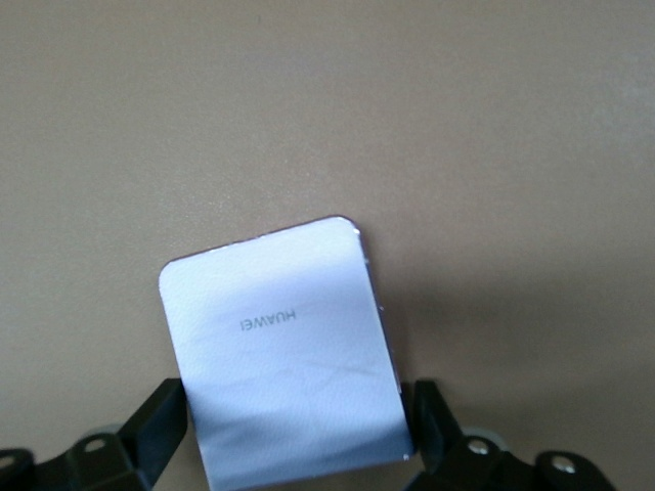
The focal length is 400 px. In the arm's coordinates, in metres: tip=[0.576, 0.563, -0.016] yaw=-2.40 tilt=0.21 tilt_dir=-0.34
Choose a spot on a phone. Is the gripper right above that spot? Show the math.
Phone: at (281, 348)
Spot straight below the gripper: (304, 391)
Offset right in the picture ≈ -0.002 m
Offset up in the picture ≈ 0.023 m
Picture right, in the arm's axes = (cos(yaw), sin(yaw)) = (cos(-2.40), sin(-2.40)) = (-0.737, -0.675)
Picture up, in the arm's axes = (-sin(yaw), cos(yaw)) = (0.675, -0.737)
Move = offset right × picture right + offset up × picture up = -0.002 × (-0.737, -0.675) + 0.023 × (0.675, -0.737) = (0.017, -0.016) m
New position = tip + move = (0.576, 0.563) + (0.017, -0.016) = (0.593, 0.547) m
Distance to move = √(0.017² + (-0.016)²) = 0.023 m
Lined up (within 0.02 m)? 0.023 ≥ 0.02, so no
